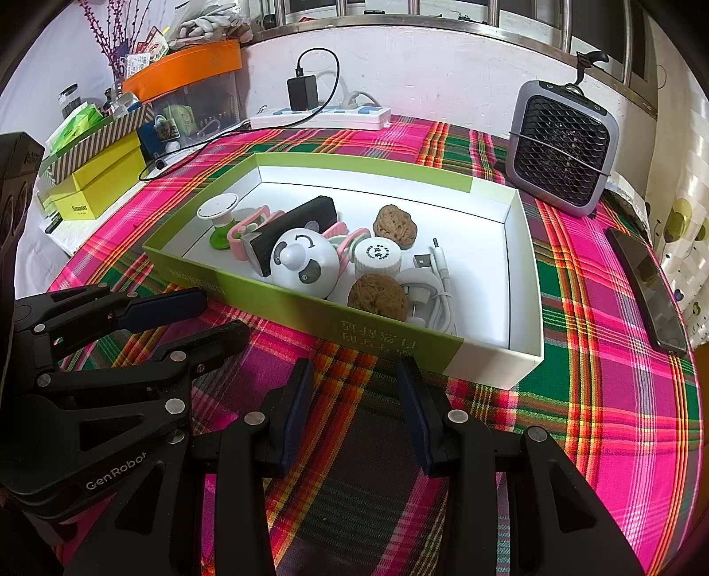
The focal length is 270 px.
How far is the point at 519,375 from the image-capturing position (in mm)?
103

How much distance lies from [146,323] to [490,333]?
0.628 feet

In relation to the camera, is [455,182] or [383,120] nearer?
[455,182]

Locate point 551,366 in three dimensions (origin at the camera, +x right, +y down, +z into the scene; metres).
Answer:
(0.114, 0.040, 0.122)

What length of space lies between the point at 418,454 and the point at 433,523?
1.88 inches

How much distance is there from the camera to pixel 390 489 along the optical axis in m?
0.094

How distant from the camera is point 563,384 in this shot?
114 mm

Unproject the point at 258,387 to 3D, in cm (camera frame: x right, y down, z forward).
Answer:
(-4.8, 4.5, 12.5)

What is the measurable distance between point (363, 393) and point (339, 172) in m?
0.183

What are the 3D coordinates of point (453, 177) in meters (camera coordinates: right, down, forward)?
(0.078, -0.093, 0.187)

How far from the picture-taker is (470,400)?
0.116m

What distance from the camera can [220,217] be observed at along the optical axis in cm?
17.3

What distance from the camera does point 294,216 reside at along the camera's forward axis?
6.53 inches

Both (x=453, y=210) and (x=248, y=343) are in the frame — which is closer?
(x=248, y=343)

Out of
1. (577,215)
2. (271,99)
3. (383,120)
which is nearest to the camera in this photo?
(577,215)

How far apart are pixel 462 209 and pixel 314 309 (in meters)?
0.159

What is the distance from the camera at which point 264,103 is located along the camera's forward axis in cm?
49.1

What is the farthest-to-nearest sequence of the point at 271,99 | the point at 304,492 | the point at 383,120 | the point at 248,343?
the point at 271,99 → the point at 383,120 → the point at 248,343 → the point at 304,492

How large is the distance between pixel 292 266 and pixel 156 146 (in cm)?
59.5

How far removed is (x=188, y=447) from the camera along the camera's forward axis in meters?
0.060

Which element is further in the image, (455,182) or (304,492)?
(455,182)

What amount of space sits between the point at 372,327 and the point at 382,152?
26.7 centimetres

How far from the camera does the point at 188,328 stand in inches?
5.84
